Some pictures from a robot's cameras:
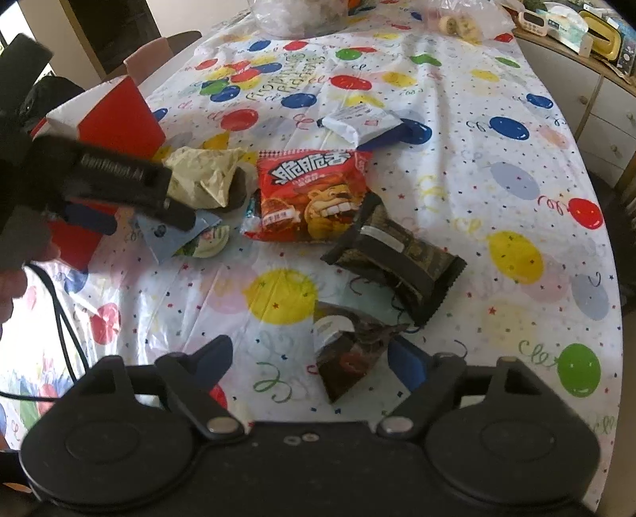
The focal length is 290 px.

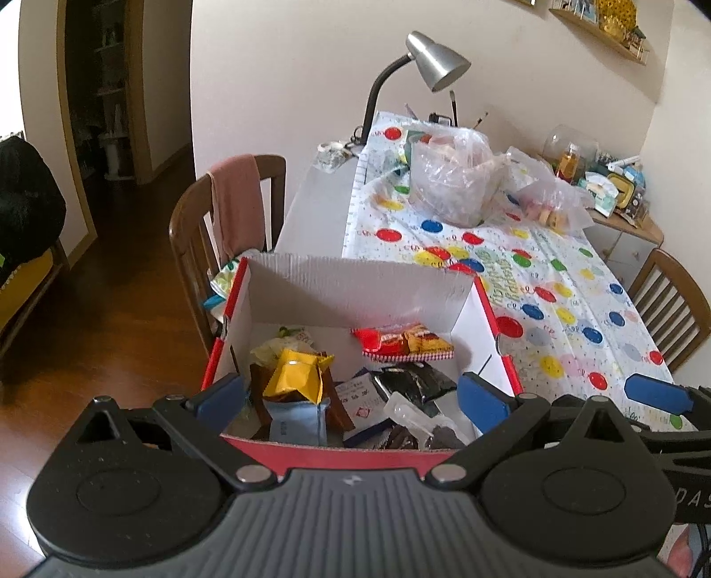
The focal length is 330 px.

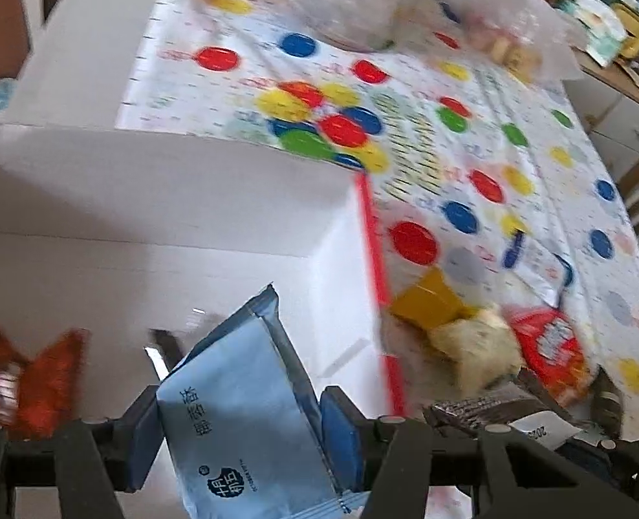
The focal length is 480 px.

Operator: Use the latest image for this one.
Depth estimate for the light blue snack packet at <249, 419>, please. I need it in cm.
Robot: Close to 13.7 cm.
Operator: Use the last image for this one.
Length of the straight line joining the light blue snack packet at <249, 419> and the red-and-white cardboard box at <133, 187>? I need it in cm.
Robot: ~20.3 cm
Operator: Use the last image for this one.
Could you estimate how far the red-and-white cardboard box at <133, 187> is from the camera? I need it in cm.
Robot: 28.9 cm or so.
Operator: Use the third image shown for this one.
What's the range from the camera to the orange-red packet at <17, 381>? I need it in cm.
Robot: About 21.1 cm.
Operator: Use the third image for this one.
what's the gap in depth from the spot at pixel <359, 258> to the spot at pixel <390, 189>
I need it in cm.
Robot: The gap is 17.1 cm.
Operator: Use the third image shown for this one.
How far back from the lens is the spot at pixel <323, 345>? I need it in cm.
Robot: 33.6 cm.
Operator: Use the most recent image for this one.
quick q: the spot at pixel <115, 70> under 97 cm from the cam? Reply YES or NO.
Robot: YES
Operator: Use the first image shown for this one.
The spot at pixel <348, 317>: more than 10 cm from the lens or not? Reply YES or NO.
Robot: YES
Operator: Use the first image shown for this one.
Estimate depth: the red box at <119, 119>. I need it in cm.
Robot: Estimated at 24.5 cm.
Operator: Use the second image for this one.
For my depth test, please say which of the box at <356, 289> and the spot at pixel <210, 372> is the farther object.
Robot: Farther: the box at <356, 289>
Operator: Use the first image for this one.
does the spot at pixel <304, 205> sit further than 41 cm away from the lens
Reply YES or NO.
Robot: NO
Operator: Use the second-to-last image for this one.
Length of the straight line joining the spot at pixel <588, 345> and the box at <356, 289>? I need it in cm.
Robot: About 42.4 cm, straight-line.
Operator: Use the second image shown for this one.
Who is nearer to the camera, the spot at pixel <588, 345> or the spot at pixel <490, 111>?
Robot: The spot at pixel <588, 345> is the nearer one.
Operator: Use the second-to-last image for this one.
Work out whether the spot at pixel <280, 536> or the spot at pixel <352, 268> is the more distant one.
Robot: The spot at pixel <352, 268> is farther.
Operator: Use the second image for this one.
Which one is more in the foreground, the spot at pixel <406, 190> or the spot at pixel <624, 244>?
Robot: The spot at pixel <406, 190>, it seems.
